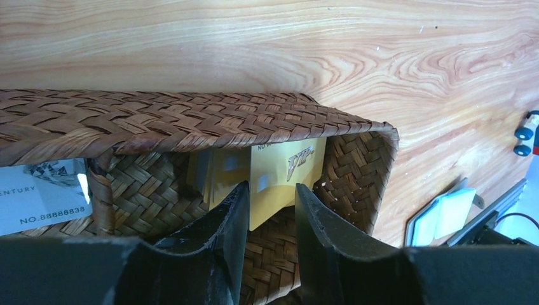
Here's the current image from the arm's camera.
Input: Is pulling the gold card at (286, 162) to the right in the photo a way to move it away from the white card at (44, 189)?
A: yes B: no
Output: A
Input: Name the side of the gold card at (286, 162) where the white card at (44, 189) isn't, right or left.
A: right B: left
Output: A
Input: If this image were projected onto a see-through screen, is the woven tray at (135, 130) on the left or right for viewers behind the screen?
A: left B: right
Output: B
Input: If this photo were cropped to just its right half, would most of the woven tray at (135, 130) survive the crop?
A: yes B: no
Output: B
